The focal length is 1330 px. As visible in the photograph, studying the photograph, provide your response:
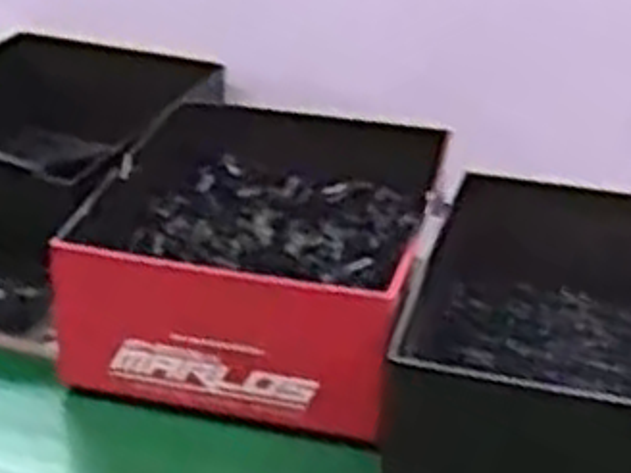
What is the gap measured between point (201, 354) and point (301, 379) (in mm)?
55

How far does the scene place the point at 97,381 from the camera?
73.9cm

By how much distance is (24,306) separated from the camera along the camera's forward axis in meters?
0.798

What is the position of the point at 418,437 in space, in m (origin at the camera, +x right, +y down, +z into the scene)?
(0.050, 0.098, 0.659)

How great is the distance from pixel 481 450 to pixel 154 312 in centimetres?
18.8

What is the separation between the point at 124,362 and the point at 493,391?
207 mm

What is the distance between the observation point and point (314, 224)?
0.872 metres

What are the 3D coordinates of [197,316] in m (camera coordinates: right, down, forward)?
(-0.063, 0.043, 0.710)

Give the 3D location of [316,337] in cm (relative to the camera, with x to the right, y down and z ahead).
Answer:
(0.0, 5.3, 70.1)

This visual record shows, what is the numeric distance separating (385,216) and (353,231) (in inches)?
1.08

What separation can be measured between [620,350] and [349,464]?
0.170 metres

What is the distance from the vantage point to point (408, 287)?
695 millimetres

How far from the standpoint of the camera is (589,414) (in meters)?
0.633

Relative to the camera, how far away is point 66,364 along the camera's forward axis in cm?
73.6

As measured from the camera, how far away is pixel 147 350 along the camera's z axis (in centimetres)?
72.5

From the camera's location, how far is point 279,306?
70.0 centimetres

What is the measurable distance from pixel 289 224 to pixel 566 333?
188 mm

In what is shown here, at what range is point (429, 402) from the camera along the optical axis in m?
0.654
